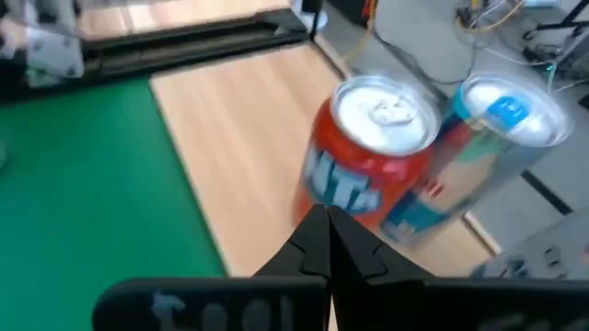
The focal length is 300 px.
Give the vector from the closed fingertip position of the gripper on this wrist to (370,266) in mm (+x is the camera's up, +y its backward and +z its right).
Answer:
(-2, 46, 5)

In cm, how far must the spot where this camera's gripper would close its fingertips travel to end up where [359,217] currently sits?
6.6

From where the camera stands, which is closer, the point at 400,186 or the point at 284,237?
the point at 400,186

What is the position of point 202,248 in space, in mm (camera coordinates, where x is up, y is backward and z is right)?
(-72, -264, -84)

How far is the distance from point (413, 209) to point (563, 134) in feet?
0.29

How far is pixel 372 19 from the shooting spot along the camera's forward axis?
6.969ft

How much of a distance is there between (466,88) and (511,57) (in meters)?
2.63

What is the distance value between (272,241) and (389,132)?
5.14 inches

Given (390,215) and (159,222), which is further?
(159,222)

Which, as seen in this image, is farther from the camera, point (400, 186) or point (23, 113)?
point (23, 113)

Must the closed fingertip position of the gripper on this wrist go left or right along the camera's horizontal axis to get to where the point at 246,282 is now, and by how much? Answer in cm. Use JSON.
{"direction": "left", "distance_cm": 1.7}

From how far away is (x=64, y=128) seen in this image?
31.5 centimetres

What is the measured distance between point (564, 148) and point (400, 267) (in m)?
2.22

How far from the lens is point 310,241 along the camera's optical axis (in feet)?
0.25

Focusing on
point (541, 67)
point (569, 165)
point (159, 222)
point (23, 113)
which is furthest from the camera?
point (541, 67)

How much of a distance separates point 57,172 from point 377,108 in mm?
307

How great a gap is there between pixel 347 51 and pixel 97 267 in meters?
1.96

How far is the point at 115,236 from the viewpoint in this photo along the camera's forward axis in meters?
0.26

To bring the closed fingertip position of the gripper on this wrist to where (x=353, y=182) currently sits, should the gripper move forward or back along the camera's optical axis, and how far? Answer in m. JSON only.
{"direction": "forward", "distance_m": 0.041}

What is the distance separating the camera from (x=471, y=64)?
205.9cm

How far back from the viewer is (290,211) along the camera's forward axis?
0.24 metres

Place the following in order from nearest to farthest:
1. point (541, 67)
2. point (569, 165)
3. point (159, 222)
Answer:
point (159, 222) → point (569, 165) → point (541, 67)

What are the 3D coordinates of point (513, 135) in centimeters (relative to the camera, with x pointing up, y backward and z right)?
(1.5, -13.5, 9.8)

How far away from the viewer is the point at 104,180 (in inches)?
11.33

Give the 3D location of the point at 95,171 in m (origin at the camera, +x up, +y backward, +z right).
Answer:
(-0.003, -0.291, -0.200)

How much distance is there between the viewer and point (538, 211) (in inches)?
55.38

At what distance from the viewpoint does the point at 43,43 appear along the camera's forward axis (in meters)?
0.33
